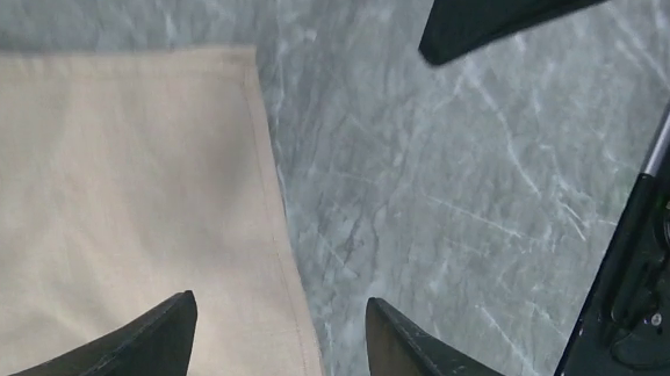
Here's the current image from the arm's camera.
the beige napkin at column 101, row 186 left-right offset from the gripper axis (m; use signs: + is right): -0.107
sensor-to-beige napkin at column 101, row 186 distance (m): 0.258
